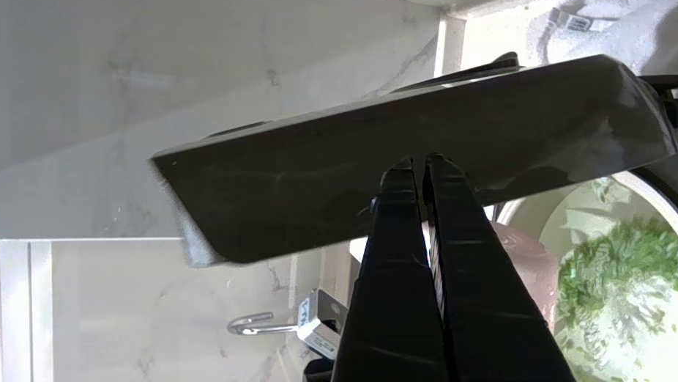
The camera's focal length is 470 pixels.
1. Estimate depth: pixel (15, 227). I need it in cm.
About 69.7 centimetres
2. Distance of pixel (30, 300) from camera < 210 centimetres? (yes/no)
Yes
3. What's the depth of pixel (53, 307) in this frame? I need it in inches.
About 48.7 inches
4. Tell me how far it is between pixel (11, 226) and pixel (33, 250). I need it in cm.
About 45.6 centimetres
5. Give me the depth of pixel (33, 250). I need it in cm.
About 109.3 centimetres
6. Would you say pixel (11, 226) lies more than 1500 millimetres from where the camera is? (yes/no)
No
